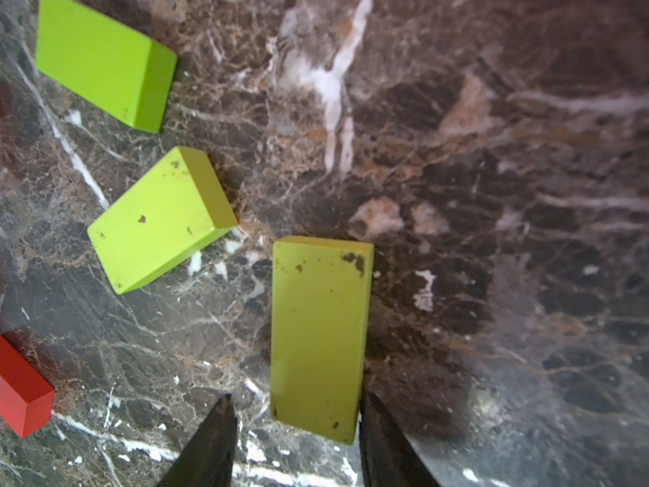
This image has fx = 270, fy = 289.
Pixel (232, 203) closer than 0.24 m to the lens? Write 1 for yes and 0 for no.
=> 1
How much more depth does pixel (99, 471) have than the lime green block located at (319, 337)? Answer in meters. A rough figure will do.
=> About 0.07 m
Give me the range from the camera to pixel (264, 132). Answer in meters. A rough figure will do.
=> About 0.10 m
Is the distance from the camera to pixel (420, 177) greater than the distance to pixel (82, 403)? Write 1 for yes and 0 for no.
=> 0
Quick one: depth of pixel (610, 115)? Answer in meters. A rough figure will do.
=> About 0.07 m
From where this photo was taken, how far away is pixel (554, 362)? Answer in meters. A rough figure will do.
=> About 0.08 m
